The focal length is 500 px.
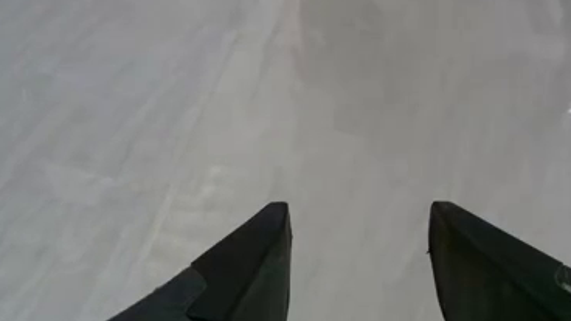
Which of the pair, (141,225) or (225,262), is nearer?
(225,262)

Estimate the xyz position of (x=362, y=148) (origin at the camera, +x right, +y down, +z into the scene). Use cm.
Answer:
(3.4, -0.6, 22.2)

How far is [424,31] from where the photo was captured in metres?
0.285

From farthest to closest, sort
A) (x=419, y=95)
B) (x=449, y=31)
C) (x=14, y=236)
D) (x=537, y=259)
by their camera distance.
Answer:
(x=449, y=31) > (x=419, y=95) > (x=14, y=236) > (x=537, y=259)

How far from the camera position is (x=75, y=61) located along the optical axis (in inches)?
8.87

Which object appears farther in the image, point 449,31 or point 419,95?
point 449,31

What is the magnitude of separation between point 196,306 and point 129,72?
0.598 feet

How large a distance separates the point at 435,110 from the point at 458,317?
0.171 m

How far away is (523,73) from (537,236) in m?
0.109

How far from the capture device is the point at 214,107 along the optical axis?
22.2 cm

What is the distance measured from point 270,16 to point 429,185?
0.125 metres

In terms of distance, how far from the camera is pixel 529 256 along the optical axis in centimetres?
7.6

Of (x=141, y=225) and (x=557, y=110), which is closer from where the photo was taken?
(x=141, y=225)

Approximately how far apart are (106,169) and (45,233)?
3.2 cm

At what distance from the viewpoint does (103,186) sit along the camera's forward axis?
0.189m

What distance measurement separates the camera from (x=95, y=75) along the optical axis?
0.731 ft

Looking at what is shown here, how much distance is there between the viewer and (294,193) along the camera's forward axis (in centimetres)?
20.1

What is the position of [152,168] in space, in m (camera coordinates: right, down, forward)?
(-0.051, 0.003, 0.198)

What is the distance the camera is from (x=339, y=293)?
0.178 meters

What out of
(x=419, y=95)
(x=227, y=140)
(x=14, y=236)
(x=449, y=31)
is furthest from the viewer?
(x=449, y=31)

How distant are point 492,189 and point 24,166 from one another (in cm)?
19.1

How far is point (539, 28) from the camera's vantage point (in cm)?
30.6

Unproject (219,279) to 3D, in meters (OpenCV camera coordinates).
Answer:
(-0.009, 0.017, 0.072)
